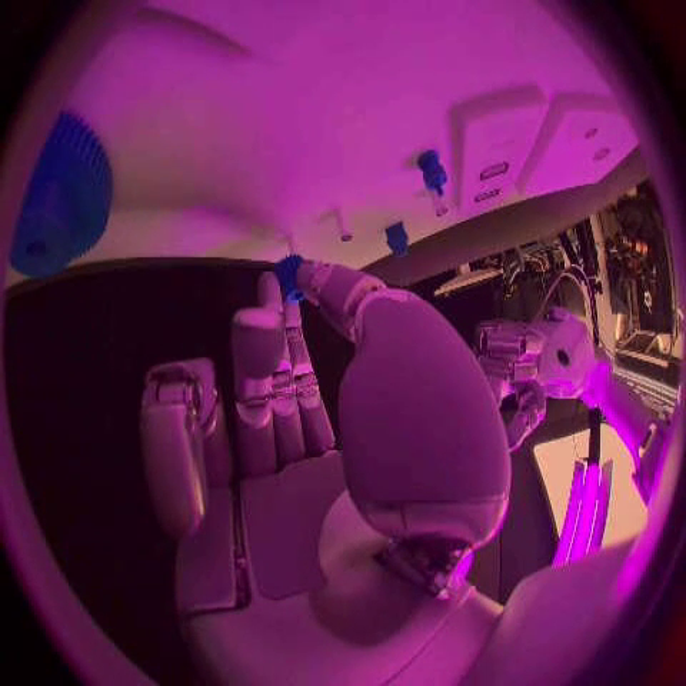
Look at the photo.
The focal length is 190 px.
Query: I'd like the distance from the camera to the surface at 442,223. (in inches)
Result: About 8 inches
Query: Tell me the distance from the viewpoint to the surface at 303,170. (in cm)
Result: About 9 centimetres
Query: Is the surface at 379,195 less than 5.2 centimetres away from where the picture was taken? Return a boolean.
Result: False
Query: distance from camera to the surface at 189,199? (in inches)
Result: About 3 inches
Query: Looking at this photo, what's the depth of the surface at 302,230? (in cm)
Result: About 14 centimetres
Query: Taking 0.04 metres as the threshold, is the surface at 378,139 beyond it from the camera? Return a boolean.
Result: True
